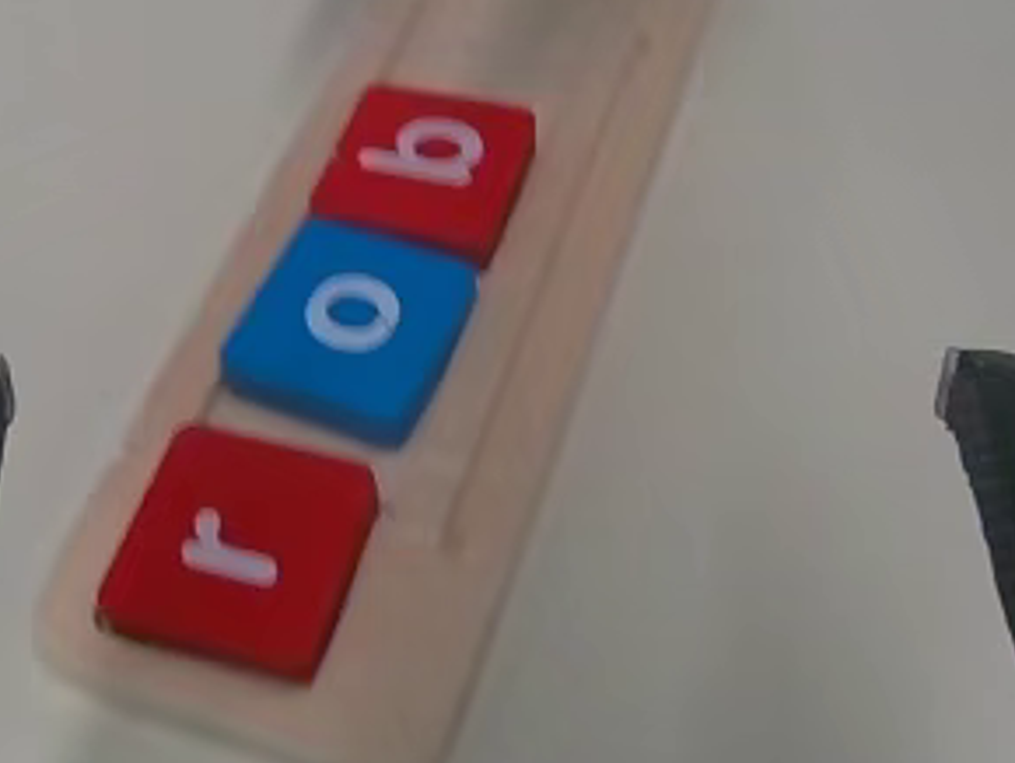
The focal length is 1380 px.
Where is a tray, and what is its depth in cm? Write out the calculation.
Location: (558, 127)
Edge pixels: (230, 258), (579, 384)
Size in the image = √((579 - 230)² + (384 - 258)²) = 371 px
True size ≈ 6.1 cm
Distance = focal length · true size / size in the image = 1380 · 6.1 / 371 = 22.7 cm
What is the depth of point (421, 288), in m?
0.215
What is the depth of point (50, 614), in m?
0.196
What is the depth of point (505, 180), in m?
0.227
